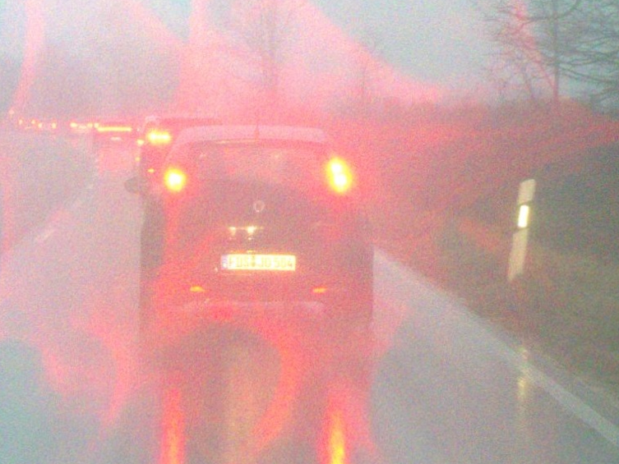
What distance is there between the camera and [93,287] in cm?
1872

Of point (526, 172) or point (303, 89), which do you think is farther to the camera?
point (526, 172)

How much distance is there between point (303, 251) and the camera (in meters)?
18.9

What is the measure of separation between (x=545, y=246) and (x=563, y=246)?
18 centimetres

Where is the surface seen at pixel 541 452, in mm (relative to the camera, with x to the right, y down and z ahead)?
(2007, 1899, 24558)

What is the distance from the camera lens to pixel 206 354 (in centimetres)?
1895

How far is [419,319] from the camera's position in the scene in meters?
19.0

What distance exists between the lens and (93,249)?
1875 centimetres

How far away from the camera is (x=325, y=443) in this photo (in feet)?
62.3

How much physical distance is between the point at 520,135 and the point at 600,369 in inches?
312

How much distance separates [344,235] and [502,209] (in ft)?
19.5

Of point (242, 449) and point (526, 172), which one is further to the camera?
point (526, 172)

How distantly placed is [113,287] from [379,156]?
2003mm

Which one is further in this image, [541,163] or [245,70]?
[541,163]

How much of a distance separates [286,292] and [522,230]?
20.1 feet

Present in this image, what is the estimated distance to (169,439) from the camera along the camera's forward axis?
1891cm

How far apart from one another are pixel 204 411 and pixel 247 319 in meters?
0.69

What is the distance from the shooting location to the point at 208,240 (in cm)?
1892

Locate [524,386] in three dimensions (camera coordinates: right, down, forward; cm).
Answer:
(187, 134, 2465)

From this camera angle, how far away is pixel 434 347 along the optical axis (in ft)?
62.2

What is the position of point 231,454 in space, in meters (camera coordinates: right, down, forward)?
(-0.52, 1.48, 18.88)
